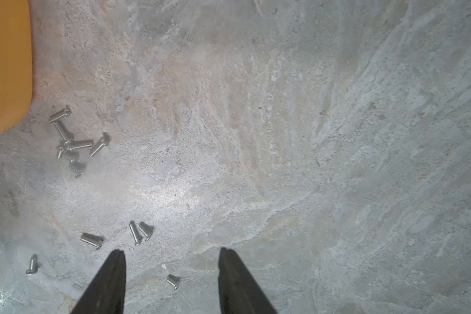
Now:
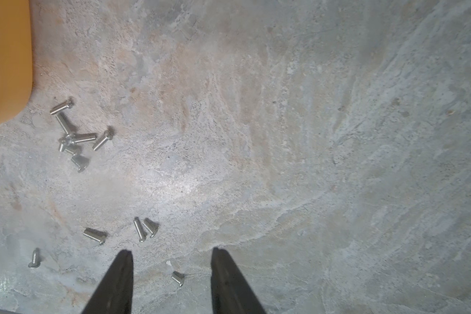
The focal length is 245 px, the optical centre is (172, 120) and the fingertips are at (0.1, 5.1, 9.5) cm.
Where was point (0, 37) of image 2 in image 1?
[4, 49]
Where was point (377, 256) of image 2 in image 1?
[363, 255]
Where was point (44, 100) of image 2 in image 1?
[43, 109]
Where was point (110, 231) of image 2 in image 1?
[107, 235]
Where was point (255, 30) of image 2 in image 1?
[240, 41]
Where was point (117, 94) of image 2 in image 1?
[113, 103]
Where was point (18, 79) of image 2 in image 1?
[20, 88]
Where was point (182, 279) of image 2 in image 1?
[177, 282]
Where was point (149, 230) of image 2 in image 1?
[145, 234]
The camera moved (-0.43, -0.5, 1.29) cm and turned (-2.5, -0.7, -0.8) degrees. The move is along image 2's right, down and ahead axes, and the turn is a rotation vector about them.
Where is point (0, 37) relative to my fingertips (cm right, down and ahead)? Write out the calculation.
Match in image 1: (4, 49)
Lens distortion: small
Without the rotation = (4, 49) rotated by (2.5, 0.7, 0.8) degrees = (7, 36)
Shift in x = 7 − 0 = 7 px, too small to triangulate
Depth ≈ 16.7 cm
Right of the camera ≈ -11.7 cm
Down from the camera ≈ -5.3 cm
From the fingertips = (right, down, depth) − fingertips = (-11.7, -5.3, 16.7) − (0.1, 5.1, 9.5) = (-11.8, -10.4, 7.2) cm
Would the fingertips close on that exact spot? no
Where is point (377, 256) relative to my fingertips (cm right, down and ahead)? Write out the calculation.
Match in image 1: (363, 255)
Lens distortion: small
Without the rotation = (363, 255) rotated by (2.5, 0.7, 0.8) degrees = (362, 245)
Shift in x = 362 − 377 = -15 px
Pixels from centre = 362 − 172 = 190 px
Depth = (focal length × move right − pixels from centre × move ahead) ÷ shift = (245 × (-0.43) − 190 × 1.29) ÷ (-15) = (-105.35 − 245.1) ÷ (-15) = -350.45 ÷ (-15) = 23.4 cm
Right of the camera ≈ 19.7 cm
Down from the camera ≈ 12.2 cm
From the fingertips = (right, down, depth) − fingertips = (19.7, 12.2, 23.4) − (0.1, 5.1, 9.5) = (19.6, 7.1, 13.9) cm
Would the fingertips close on that exact spot? no
